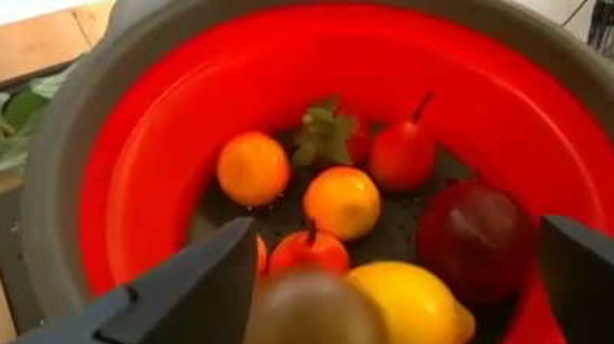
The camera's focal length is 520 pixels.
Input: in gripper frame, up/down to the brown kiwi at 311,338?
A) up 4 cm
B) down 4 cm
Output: B)
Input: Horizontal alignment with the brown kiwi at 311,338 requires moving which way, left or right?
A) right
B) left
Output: B)
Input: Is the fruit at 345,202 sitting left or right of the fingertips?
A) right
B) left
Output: B)
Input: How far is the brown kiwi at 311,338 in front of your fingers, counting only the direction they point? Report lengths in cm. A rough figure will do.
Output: 2 cm.
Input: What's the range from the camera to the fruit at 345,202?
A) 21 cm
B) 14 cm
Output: A)
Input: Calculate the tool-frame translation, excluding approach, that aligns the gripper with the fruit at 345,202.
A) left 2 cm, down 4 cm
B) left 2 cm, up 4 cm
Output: A)
